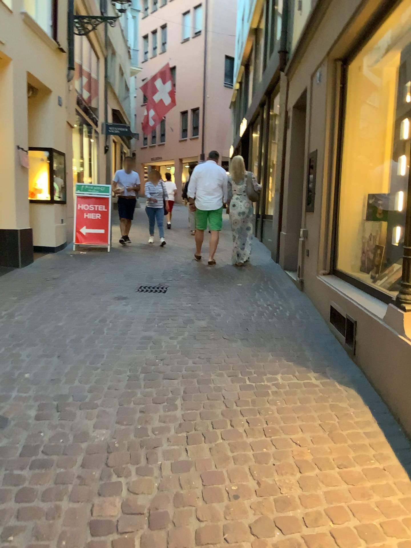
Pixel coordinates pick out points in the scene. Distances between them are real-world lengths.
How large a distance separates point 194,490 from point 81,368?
1462 millimetres

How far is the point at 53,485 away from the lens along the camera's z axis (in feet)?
6.39

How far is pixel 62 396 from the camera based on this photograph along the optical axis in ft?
8.95

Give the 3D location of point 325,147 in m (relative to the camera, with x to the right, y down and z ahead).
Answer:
(1.20, -1.19, 4.53)

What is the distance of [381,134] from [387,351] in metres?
2.61

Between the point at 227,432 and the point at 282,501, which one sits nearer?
the point at 282,501

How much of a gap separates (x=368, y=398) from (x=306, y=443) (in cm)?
65

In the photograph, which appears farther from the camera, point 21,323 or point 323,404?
point 21,323

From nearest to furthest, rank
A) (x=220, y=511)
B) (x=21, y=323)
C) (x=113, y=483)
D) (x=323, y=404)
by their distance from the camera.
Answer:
(x=220, y=511) < (x=113, y=483) < (x=323, y=404) < (x=21, y=323)

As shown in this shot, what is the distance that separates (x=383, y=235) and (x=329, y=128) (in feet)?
4.02

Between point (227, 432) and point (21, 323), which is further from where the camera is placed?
point (21, 323)

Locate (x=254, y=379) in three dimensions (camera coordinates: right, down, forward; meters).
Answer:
(0.33, 0.73, 3.01)

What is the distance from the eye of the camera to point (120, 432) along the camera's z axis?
7.79ft

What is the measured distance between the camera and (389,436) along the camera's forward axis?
2322mm

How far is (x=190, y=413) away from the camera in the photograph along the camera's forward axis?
2.57 metres

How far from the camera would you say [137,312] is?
447 cm

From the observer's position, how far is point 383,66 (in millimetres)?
4223

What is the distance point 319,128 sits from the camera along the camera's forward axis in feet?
15.4

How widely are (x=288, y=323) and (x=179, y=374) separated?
4.80 feet

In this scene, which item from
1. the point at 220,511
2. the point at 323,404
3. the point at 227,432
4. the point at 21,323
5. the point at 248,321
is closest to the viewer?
the point at 220,511

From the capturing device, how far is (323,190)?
4.54 metres

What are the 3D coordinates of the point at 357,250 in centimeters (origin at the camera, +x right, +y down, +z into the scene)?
(149, -17, 445)

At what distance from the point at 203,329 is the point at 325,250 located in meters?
1.55
